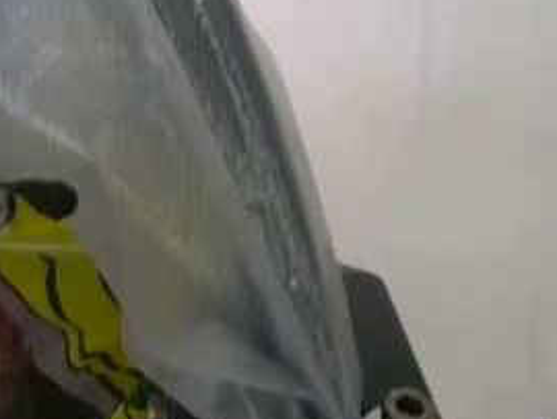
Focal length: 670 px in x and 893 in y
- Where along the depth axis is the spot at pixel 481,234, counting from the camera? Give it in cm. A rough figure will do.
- Around 53cm.
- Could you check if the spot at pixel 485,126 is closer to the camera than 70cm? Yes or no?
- Yes.
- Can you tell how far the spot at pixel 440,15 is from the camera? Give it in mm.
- Around 468mm.
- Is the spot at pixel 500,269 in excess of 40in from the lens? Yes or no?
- No.
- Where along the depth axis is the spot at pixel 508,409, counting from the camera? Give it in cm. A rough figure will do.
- Around 59cm.
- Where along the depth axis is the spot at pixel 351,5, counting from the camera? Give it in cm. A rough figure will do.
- Around 45cm.
